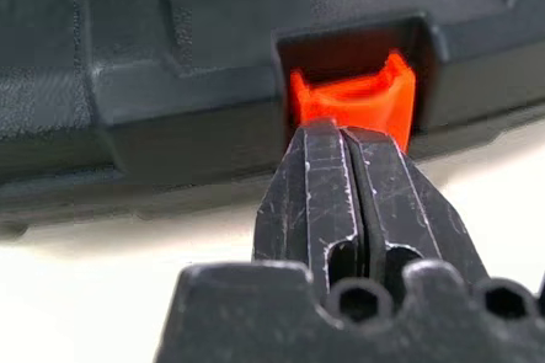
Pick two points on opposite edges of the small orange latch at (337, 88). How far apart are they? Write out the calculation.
Actual span ≈ 3.0 cm
Edge pixels: (291, 79), (414, 103)
Span in the image = √((414 - 291)² + (103 - 79)²) = 125 px
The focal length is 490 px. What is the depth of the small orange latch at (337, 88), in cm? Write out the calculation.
Distance = focal length × actual span / span in the image = 490 × 3.0 / 125 = 11.8 cm
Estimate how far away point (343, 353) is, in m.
0.043
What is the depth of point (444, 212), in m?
0.069
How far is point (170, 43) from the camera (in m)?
0.107
